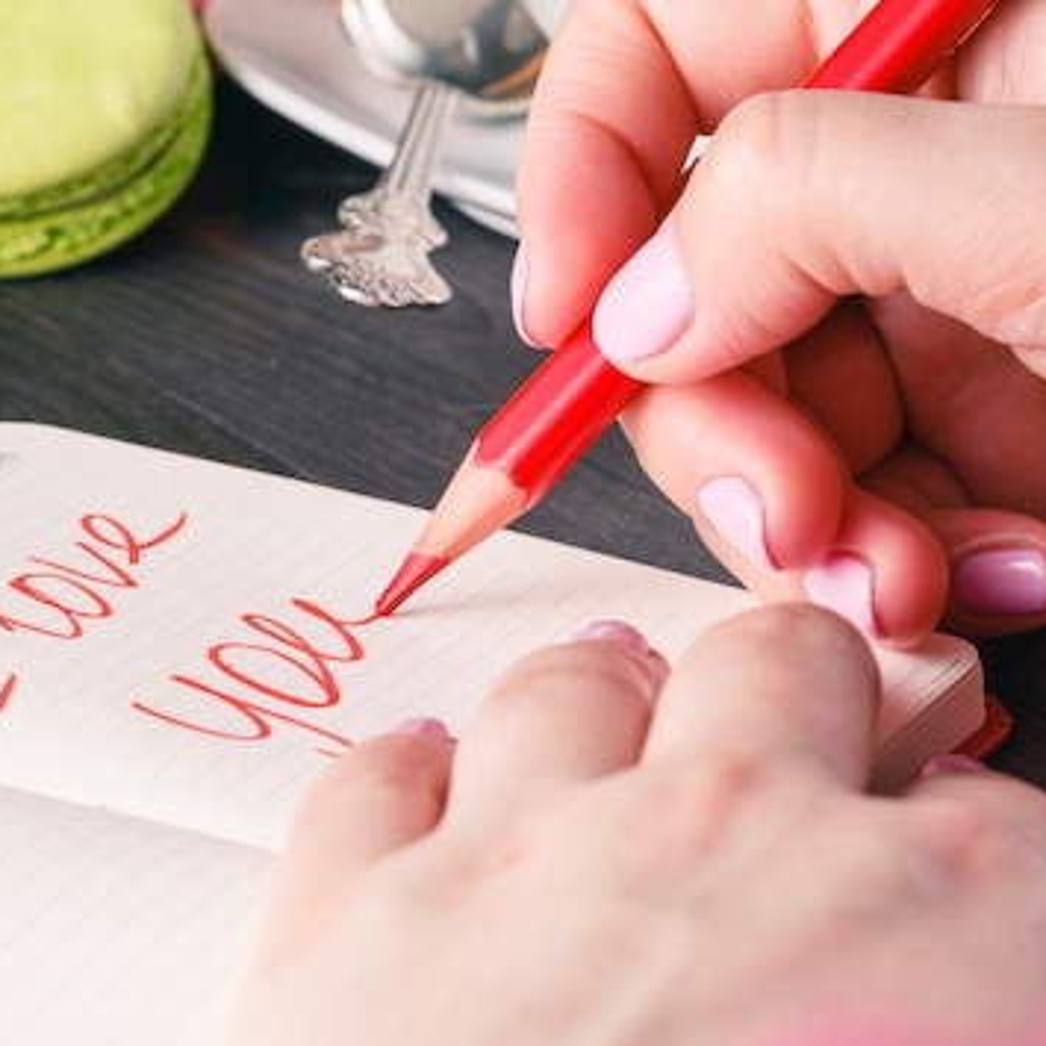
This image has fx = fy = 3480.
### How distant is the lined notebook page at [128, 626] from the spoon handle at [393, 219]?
10.5 cm

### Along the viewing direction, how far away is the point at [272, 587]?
30.7 cm

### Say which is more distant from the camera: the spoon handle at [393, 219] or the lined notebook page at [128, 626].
the spoon handle

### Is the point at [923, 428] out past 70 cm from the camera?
no

